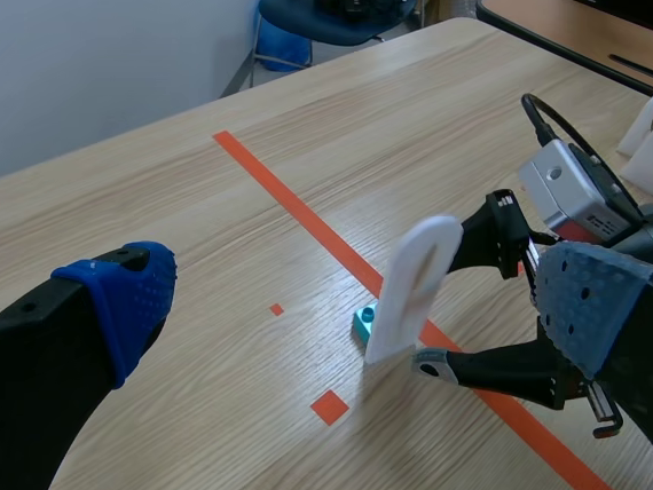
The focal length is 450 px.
In this photo, of the spot at pixel x=89, y=429 and the spot at pixel x=187, y=182, the more distant one is the spot at pixel x=187, y=182.
The distance between the lens and the spot at pixel x=238, y=231 is 41.4 cm.
Ranking the spot at pixel x=71, y=473 and the spot at pixel x=600, y=298 by depth, the farther comes out as the spot at pixel x=71, y=473.
The photo places the spot at pixel x=125, y=347 at a depth of 9.5 cm.
